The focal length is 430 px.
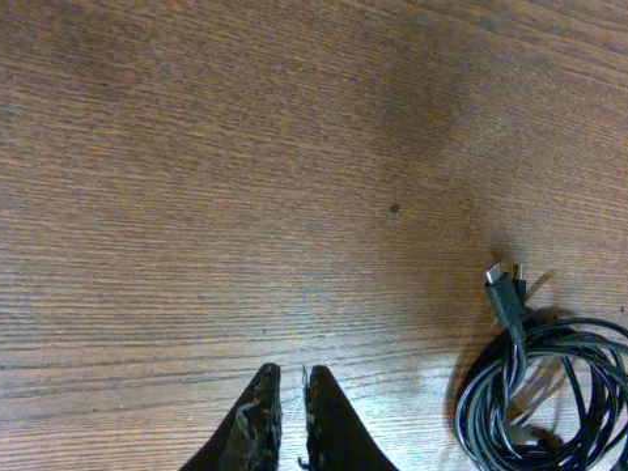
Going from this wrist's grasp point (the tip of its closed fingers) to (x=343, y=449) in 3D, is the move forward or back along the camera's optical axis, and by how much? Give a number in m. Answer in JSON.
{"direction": "back", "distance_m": 0.035}

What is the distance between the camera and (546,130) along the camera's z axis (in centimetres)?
20.0

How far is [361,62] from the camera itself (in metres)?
0.162

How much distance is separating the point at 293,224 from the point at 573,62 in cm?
15.0

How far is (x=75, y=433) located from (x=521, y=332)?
0.204 m

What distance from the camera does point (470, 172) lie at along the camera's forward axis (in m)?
0.192

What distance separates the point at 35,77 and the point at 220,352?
0.117 metres

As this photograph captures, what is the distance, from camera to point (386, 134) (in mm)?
173

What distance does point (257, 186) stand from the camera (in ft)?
0.528

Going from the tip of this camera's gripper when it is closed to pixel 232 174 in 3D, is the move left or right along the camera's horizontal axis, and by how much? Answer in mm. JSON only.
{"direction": "left", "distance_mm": 27}

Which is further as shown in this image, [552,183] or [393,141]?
[552,183]

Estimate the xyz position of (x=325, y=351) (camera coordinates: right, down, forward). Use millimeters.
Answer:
(5, 52, 191)

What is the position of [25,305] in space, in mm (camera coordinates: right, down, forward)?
(-101, 24, 144)

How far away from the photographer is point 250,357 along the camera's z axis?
0.179 metres

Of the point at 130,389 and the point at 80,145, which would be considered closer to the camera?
the point at 80,145

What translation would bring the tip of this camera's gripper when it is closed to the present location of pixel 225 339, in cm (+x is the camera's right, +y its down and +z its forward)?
(-3.3, 0.9, 7.8)

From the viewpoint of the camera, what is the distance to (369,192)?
0.178m

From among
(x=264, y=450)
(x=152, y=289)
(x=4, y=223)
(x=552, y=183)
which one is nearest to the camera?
(x=264, y=450)

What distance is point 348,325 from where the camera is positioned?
191mm

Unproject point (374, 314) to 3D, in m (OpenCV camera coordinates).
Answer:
(0.028, 0.036, 0.195)

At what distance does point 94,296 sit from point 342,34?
13.2 centimetres

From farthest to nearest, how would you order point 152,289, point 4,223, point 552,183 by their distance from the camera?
point 552,183 > point 152,289 > point 4,223

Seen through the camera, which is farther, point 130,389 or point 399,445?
point 399,445

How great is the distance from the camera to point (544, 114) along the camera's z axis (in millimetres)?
198

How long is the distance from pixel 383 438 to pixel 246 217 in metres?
0.138

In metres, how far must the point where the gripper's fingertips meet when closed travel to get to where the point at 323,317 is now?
0.091

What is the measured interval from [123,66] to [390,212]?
115 millimetres
